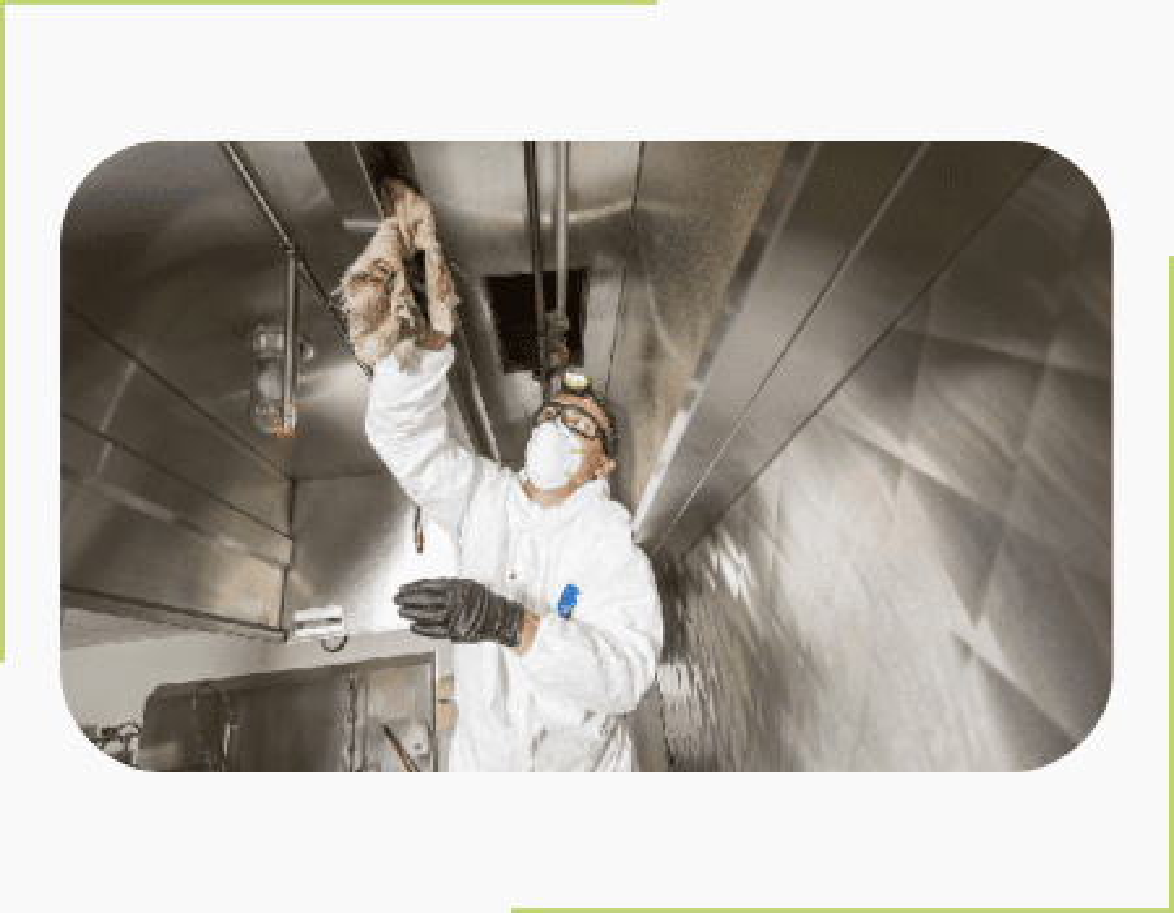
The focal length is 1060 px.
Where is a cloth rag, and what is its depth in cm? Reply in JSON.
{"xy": [395, 280], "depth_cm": 226.4}
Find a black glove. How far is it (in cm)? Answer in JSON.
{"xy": [460, 611], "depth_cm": 212.4}
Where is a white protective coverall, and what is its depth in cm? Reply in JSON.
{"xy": [533, 575], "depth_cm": 245.3}
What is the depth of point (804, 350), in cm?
219.2
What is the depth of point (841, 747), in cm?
233.9
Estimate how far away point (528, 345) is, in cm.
261.4
